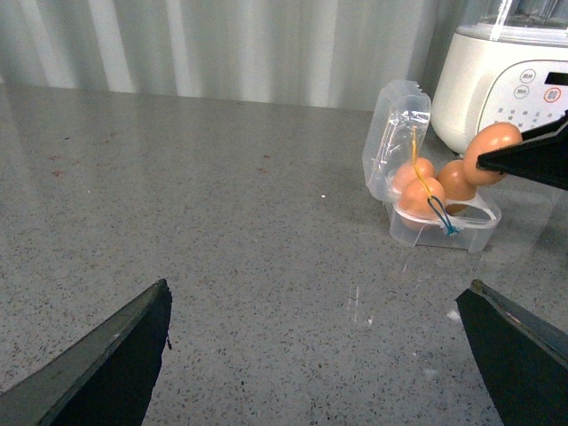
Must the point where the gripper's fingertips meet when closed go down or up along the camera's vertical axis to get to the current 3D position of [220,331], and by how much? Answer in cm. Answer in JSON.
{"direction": "down", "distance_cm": 5.8}

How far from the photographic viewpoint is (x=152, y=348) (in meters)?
0.088

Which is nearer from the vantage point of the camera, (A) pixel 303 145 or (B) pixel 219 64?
(A) pixel 303 145

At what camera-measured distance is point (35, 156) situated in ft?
1.555

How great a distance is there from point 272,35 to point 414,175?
1.628 ft

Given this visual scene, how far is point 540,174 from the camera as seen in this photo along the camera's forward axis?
0.257 metres

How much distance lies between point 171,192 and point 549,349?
391 millimetres

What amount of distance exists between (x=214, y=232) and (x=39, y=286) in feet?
0.490

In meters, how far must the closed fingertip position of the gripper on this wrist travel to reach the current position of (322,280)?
0.201

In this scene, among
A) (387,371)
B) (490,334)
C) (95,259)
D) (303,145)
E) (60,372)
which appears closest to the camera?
(60,372)

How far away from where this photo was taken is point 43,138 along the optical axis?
529mm

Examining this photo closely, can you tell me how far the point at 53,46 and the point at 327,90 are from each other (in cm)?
58.5

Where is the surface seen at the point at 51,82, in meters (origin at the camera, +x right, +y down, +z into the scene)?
(-0.517, -0.303, 0.781)

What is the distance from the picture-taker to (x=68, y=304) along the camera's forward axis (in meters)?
0.262

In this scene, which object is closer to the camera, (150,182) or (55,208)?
(55,208)

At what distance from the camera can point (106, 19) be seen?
702 mm

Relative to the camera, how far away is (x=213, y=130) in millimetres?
601

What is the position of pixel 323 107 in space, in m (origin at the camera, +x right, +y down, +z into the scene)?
(0.086, -0.236, 0.757)

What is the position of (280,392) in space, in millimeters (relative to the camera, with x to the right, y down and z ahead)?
(-2, 105, 213)

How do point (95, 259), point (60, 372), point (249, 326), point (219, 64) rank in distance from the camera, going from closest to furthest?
point (60, 372) < point (249, 326) < point (95, 259) < point (219, 64)

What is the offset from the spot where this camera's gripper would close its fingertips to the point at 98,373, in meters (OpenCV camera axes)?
(-0.044, 0.008, -0.035)

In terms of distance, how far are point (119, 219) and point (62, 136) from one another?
28.1cm

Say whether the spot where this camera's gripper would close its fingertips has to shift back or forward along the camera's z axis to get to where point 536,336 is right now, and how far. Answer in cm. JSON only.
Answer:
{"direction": "back", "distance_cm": 2.7}

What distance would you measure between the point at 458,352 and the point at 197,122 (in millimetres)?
546

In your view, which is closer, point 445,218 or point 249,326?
point 249,326

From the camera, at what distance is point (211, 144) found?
1.786 ft

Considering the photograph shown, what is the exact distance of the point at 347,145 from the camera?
0.572 m
